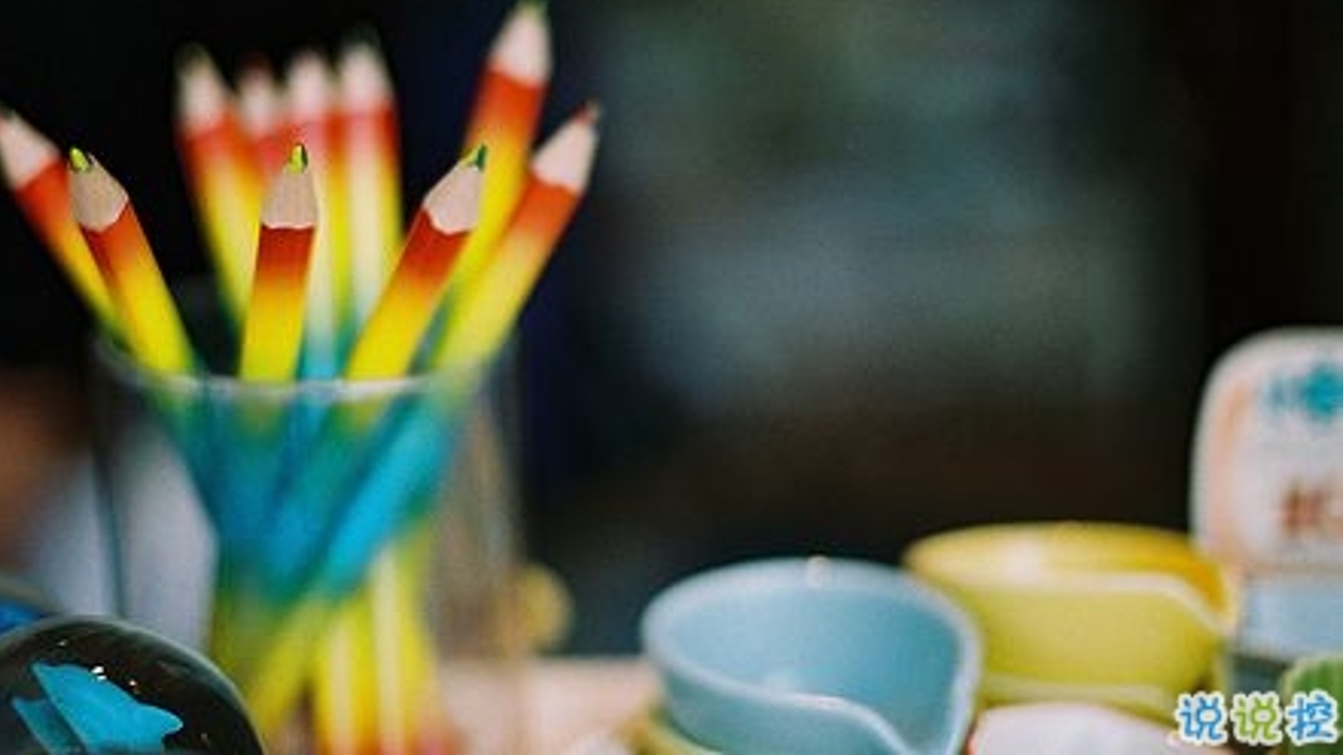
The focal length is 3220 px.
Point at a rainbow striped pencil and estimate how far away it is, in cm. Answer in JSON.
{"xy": [366, 363], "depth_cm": 61.1}
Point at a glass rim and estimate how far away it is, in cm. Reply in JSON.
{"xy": [281, 388], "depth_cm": 60.8}
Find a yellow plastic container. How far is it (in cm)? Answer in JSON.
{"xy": [1085, 610], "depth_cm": 64.3}
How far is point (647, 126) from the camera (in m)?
0.720
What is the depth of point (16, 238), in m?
0.728
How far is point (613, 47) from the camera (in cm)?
71.5
